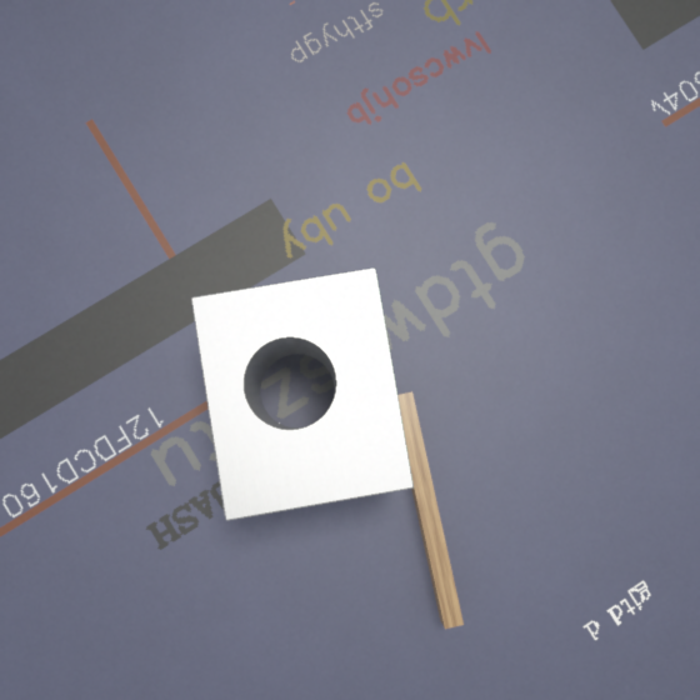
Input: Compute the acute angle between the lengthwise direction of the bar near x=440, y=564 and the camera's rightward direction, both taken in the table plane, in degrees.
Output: 78
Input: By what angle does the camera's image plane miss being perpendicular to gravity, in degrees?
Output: 5
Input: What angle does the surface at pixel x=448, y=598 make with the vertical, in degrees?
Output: 90
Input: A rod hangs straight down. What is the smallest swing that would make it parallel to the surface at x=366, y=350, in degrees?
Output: 90
